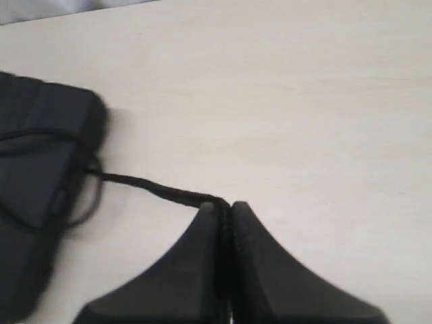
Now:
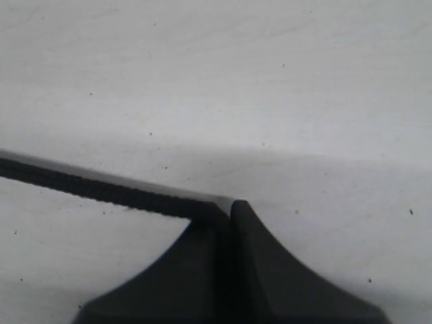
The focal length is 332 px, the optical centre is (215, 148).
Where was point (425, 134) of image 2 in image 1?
[343, 172]
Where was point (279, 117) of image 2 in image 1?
[287, 169]
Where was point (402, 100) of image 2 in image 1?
[333, 160]
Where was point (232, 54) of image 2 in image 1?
[269, 147]
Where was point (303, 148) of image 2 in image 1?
[297, 179]
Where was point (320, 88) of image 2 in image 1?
[302, 157]
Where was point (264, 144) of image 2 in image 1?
[282, 178]
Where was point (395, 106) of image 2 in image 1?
[331, 163]
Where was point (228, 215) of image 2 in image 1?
on the gripper
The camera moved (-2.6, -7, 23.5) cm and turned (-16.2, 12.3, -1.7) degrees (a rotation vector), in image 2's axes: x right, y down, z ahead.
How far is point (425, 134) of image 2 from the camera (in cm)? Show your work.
Same point in image 1: (343, 172)
Lens distortion: small
Corrected for the turn = (343, 172) rotated by (16.2, -12.3, 1.7) degrees = (268, 81)
Shift in x = 268 - 425 = -157 px
Pixels from centre = 268 - 215 = 53 px
Depth = (focal length · move right - pixels from centre · move ahead) / shift = (332 · (-2.6) - 53 · 23.5) / (-157) = (-863.2 - 1245.5) / (-157) = -2108.7 / (-157) = 13.4 cm
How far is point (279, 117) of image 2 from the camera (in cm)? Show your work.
Same point in image 1: (287, 169)
Lens distortion: small
Corrected for the turn = (287, 169) rotated by (16.2, -12.3, 1.7) degrees = (216, 75)
Shift in x = 216 - 279 = -63 px
Pixels from centre = 216 - 215 = 1 px
Depth = (focal length · move right - pixels from centre · move ahead) / shift = (332 · (-2.6) - 1 · 23.5) / (-63) = (-863.2 - 23.5) / (-63) = -886.7 / (-63) = 14.1 cm
